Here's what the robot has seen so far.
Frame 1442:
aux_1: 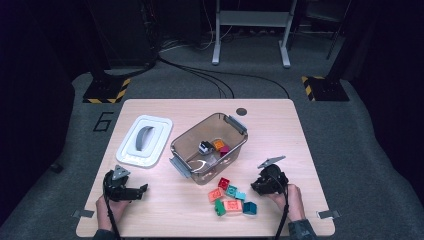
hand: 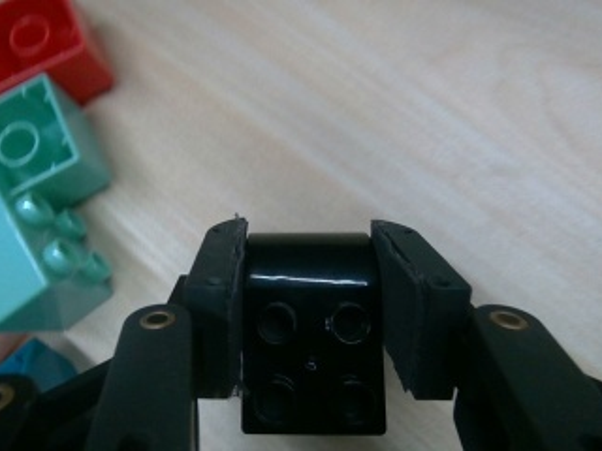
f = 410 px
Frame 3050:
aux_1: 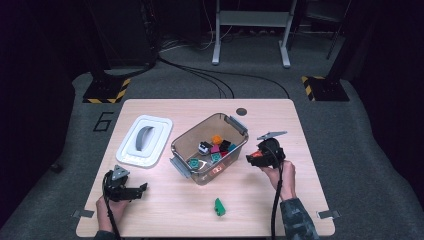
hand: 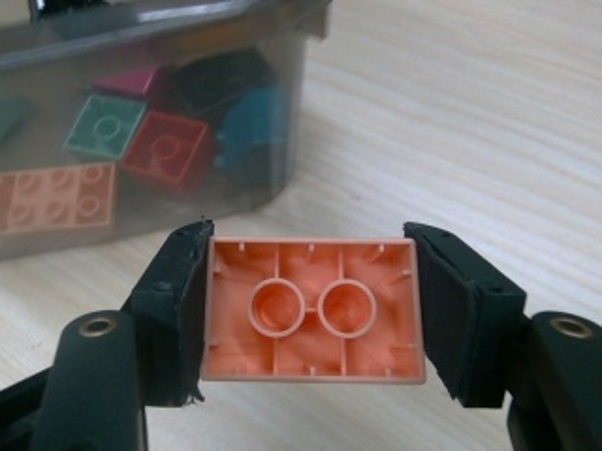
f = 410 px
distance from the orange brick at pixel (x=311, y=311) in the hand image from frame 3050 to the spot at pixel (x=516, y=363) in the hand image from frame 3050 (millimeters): 37
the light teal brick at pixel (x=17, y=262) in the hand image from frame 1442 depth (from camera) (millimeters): 92
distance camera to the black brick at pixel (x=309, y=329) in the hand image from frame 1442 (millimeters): 85
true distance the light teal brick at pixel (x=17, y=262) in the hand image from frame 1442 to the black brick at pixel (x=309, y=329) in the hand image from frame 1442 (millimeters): 70
